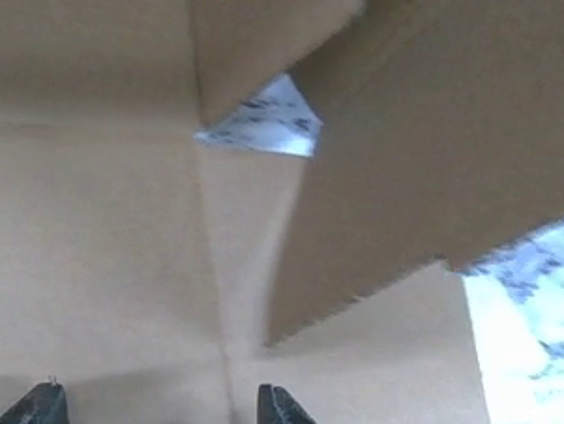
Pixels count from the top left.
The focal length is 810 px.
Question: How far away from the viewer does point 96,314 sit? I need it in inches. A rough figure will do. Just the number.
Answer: 6

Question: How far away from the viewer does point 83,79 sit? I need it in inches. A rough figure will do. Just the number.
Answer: 7

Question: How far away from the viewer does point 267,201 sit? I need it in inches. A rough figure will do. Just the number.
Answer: 7

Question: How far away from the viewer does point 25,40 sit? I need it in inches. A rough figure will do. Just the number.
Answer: 7

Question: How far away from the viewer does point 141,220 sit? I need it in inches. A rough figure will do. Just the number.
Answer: 7

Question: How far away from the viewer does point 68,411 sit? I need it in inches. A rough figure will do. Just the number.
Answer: 6

